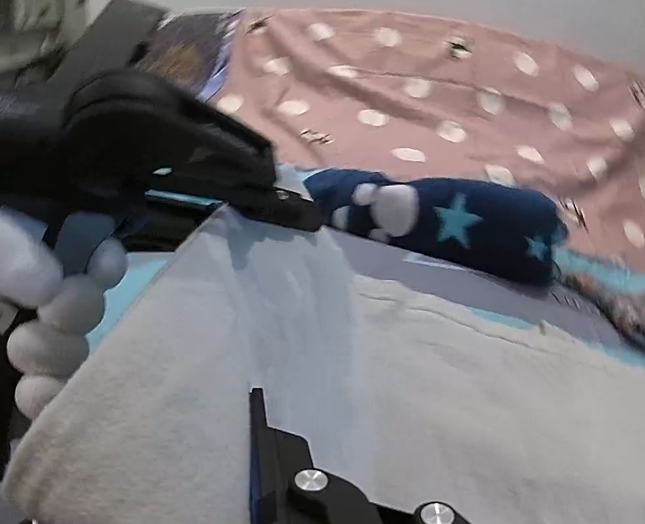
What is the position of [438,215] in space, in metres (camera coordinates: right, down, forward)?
(0.128, -0.052, 0.429)

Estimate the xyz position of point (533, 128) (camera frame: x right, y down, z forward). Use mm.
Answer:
(556, -345, 905)

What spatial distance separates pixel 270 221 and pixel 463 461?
0.164 metres

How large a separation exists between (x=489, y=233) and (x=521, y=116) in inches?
28.14

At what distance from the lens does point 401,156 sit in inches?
31.55

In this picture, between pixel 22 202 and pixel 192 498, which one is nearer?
pixel 192 498

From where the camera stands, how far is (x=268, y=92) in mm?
1019

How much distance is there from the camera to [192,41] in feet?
3.654

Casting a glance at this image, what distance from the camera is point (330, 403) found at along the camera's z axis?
8.23 inches

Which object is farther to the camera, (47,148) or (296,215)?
(296,215)

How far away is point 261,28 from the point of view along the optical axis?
107.9cm

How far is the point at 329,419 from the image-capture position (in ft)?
0.659

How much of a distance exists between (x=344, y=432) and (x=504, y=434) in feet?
0.336

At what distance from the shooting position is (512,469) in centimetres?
19.0

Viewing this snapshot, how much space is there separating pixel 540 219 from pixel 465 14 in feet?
3.156

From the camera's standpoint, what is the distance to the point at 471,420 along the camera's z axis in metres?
0.220

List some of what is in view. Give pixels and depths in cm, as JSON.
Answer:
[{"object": "cream garment", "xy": [477, 397], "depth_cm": 23.7}]

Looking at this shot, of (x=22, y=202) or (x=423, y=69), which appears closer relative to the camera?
(x=22, y=202)
